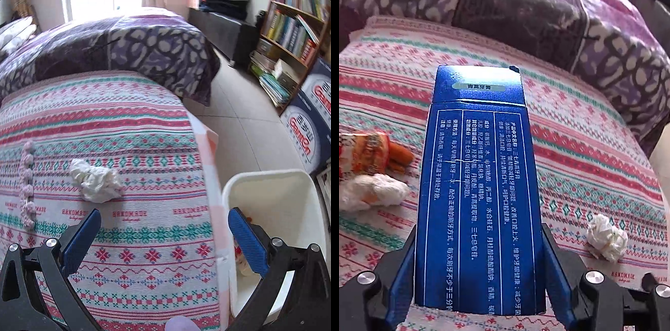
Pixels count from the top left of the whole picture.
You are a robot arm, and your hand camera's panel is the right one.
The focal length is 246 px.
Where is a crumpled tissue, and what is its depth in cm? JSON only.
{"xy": [365, 191], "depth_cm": 21.5}
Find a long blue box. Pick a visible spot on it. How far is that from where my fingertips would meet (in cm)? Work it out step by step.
Where the fingertips would meet: pixel (480, 234), depth ≈ 13.1 cm
Long blue box: pixel (477, 185), depth ≈ 11.1 cm
Forward = object depth - fingertip depth = 11.1 - 13.1 = -2.0 cm
Right of the fingertips ≈ -0.1 cm
Down from the fingertips ≈ -2.8 cm
Total distance = √(forward² + right² + down²) = √((-2.0)² + (-0.1)² + (-2.8)²) = 3.4 cm
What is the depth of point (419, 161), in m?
0.276
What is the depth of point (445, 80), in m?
0.138
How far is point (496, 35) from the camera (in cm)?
42.8
